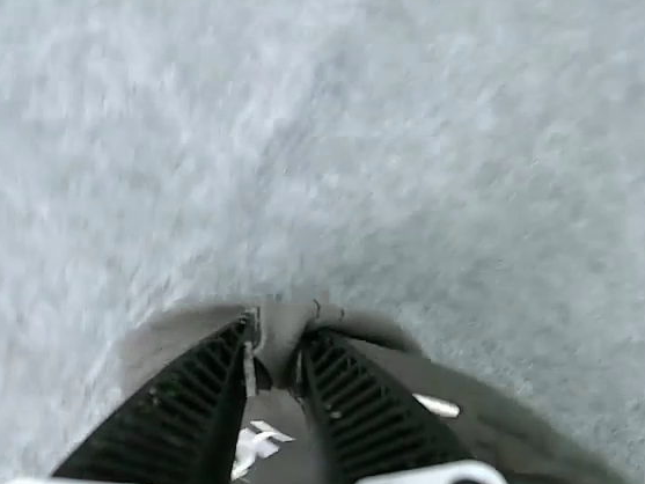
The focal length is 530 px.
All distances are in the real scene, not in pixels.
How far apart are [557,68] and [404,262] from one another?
14.1 cm

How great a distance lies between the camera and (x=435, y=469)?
0.077m

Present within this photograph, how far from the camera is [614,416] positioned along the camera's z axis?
1.050 feet

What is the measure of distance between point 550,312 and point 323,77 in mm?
186

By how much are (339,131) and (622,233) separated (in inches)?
7.01

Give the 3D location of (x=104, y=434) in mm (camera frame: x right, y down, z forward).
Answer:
(-36, 32, 87)

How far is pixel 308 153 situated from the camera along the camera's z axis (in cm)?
28.7

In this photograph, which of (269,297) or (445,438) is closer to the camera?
(445,438)

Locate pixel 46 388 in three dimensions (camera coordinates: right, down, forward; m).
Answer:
(-0.141, 0.075, 0.265)

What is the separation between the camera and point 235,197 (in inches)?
11.01

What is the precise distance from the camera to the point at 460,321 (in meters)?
0.302

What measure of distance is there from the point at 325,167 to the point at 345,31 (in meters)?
0.074

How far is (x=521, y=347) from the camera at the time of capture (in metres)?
0.309

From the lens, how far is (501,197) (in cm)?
30.6

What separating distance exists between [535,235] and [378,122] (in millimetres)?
112

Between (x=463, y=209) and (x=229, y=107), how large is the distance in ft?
0.464

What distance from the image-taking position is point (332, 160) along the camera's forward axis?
289 mm

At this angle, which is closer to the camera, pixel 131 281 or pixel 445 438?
pixel 445 438

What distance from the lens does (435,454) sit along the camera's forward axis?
8.4 cm

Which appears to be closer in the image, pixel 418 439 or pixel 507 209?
pixel 418 439

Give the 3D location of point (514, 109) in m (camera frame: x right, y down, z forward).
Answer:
(0.109, -0.075, 0.305)
